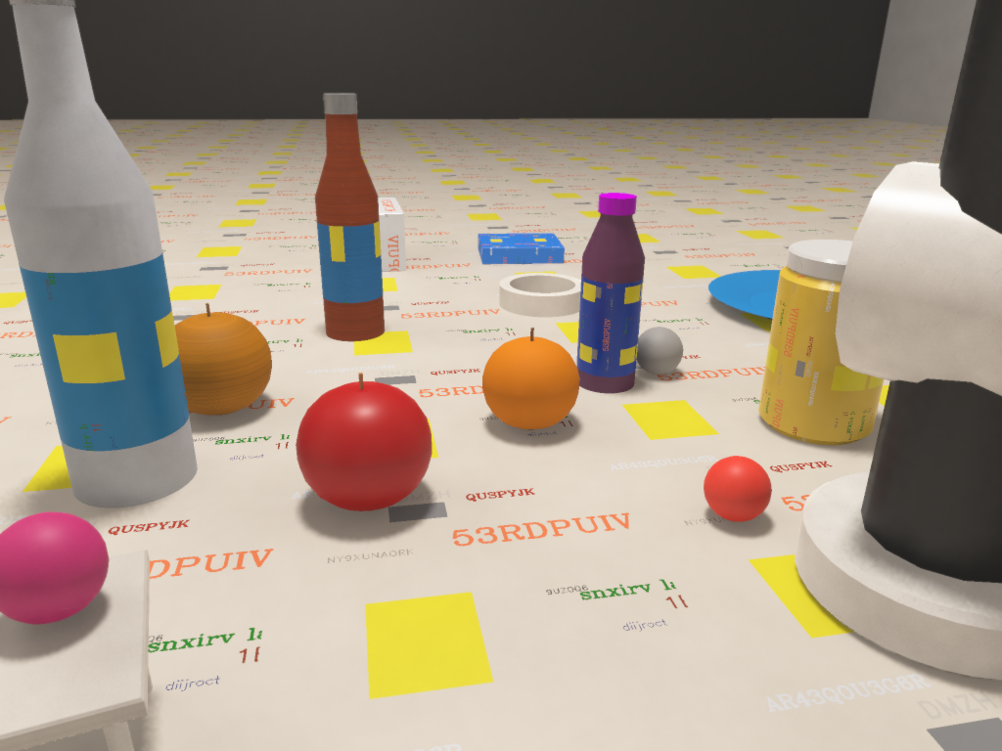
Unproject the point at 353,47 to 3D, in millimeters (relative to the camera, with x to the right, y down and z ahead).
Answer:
(-685, -1526, 3521)

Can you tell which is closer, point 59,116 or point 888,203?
point 888,203

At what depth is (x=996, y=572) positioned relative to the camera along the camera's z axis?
13.96 inches

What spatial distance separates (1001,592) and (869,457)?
0.658 ft

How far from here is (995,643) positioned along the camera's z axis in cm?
33.5

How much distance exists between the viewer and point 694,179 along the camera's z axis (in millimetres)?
1854

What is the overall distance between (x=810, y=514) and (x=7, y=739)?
36.7 centimetres

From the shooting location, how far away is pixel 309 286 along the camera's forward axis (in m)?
0.941

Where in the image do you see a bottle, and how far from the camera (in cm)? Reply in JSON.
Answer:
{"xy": [94, 278], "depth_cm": 41.9}

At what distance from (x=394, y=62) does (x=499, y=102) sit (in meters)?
0.536

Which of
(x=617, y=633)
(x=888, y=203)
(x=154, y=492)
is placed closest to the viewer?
(x=888, y=203)

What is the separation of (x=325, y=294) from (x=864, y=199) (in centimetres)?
129.8

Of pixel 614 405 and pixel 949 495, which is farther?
pixel 614 405

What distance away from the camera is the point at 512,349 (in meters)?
0.555

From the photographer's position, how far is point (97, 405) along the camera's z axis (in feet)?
1.460

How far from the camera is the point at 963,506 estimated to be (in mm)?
347

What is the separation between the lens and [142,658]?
0.864 feet

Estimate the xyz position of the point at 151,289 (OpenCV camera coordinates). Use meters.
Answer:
(-0.206, -0.050, 0.446)
